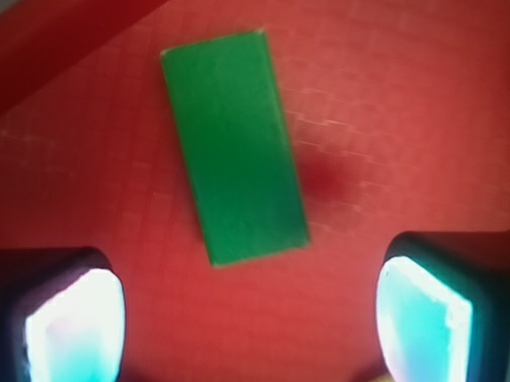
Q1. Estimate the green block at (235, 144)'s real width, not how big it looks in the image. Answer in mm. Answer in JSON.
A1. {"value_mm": 28}

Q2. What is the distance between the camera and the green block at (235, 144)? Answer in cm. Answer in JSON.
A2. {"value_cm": 9.0}

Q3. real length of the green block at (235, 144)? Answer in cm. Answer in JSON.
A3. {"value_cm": 6.1}

